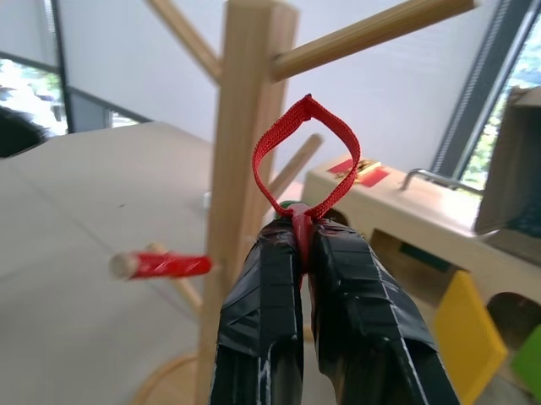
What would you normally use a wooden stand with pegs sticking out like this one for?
It is used for hanging things such as mugs or small looped items.
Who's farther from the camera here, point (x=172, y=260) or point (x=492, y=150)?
point (x=492, y=150)
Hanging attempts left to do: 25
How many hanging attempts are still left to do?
25 attempts
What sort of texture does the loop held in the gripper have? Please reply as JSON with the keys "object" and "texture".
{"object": "loop", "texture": "woven"}
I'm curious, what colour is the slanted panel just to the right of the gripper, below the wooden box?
Yellow
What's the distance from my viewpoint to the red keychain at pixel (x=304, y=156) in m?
0.192
